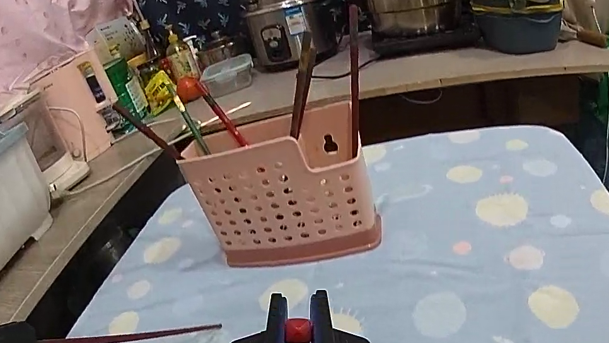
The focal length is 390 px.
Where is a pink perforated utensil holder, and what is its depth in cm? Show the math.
Position in the image: (282, 199)
Edges: (261, 121), (298, 262)
Size in pixels = √((298 − 261)² + (262 − 121)²) = 146 px
Real size ≈ 16.0 cm
Depth = focal length × real size / size in pixels = 390 × 16.0 / 146 = 42.7 cm
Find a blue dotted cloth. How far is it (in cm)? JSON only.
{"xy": [509, 282], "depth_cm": 31.2}
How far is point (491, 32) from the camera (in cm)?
75.9
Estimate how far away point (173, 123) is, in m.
0.859
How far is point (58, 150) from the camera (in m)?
0.771
